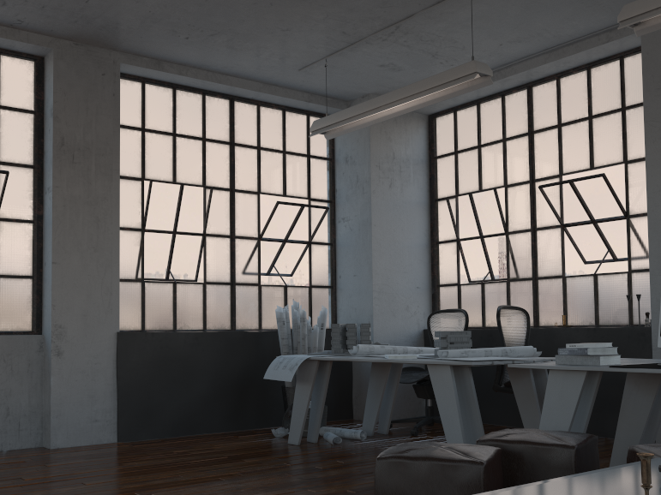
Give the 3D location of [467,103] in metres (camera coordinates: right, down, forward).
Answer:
(1.37, -1.44, 7.77)

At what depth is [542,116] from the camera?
23.3 ft

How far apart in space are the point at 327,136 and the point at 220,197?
4.03ft

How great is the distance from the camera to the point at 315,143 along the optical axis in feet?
26.2

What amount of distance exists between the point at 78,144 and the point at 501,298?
4.08 metres

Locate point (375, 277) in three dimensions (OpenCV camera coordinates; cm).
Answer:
(44, 30, 752)

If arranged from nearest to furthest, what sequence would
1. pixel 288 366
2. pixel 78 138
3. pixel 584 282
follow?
pixel 288 366, pixel 78 138, pixel 584 282

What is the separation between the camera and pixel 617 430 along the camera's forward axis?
4.61 m

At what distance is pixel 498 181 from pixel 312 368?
2870mm

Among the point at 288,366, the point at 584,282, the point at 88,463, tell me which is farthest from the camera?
the point at 584,282

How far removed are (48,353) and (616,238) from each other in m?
4.80

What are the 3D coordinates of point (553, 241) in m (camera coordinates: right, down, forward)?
(1.99, -0.05, 6.91)

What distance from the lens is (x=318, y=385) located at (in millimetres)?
5965

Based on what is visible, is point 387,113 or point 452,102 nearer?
point 387,113

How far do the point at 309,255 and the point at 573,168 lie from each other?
266cm

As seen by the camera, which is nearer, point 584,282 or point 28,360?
point 28,360

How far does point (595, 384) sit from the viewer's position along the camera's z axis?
406cm

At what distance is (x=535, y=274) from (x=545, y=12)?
7.63 ft

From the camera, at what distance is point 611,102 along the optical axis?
655 cm

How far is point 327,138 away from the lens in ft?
22.1

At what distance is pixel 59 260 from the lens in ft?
19.5

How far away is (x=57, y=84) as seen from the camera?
6067mm

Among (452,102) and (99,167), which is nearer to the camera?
(99,167)
